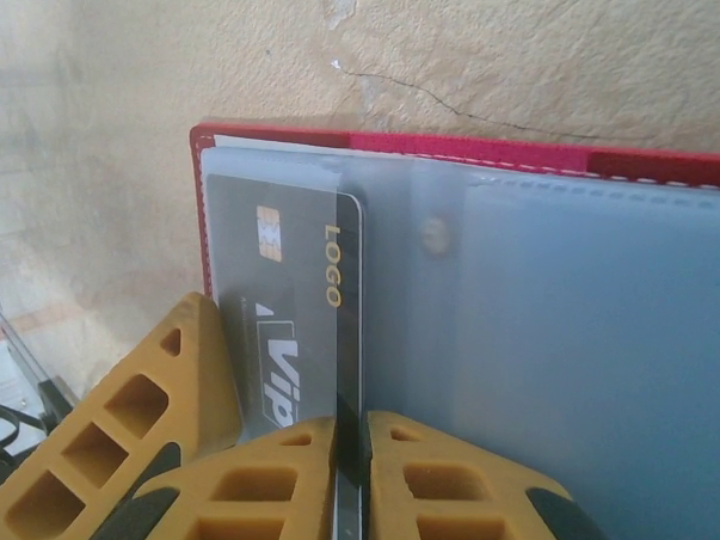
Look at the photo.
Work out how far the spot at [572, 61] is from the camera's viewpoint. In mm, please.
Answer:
60 millimeters
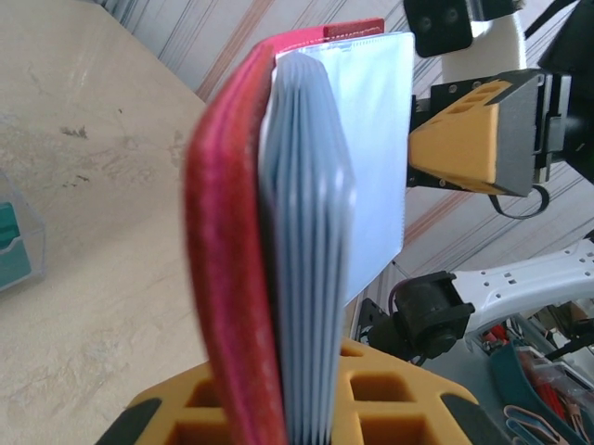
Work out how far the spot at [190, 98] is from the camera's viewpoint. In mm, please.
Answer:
674 millimeters
